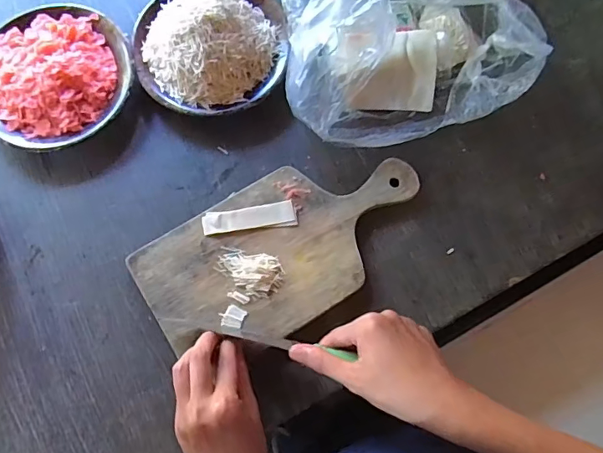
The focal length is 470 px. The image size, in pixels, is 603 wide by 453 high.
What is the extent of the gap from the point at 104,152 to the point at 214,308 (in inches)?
8.71

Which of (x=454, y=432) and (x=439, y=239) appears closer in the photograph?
(x=454, y=432)

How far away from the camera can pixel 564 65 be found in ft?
1.921

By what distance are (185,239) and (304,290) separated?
137 mm

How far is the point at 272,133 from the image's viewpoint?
0.554m

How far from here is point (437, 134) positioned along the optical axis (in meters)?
0.547

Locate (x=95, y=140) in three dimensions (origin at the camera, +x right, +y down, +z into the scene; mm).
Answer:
(-237, -99, 522)

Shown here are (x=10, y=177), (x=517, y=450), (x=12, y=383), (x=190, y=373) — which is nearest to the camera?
(x=517, y=450)

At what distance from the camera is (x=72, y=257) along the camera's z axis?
0.500 metres

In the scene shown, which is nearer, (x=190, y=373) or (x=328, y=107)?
(x=190, y=373)

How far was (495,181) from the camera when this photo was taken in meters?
0.551

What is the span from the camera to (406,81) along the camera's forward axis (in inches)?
21.29

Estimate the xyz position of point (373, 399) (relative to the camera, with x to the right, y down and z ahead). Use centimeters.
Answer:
(5.8, 14.2, 39.7)

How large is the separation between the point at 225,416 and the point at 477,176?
0.374m

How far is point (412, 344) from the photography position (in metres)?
0.408

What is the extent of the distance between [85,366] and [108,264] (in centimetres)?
10.6

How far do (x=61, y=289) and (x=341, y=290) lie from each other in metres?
0.298

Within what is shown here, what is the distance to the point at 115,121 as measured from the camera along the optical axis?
527mm

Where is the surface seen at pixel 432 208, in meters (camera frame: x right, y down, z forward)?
(0.145, -0.021, 0.534)

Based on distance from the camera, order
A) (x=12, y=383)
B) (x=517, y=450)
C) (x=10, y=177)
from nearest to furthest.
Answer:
1. (x=517, y=450)
2. (x=12, y=383)
3. (x=10, y=177)

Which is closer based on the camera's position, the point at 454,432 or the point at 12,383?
the point at 454,432

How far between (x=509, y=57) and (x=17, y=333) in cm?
61.4

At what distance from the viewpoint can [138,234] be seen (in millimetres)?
512
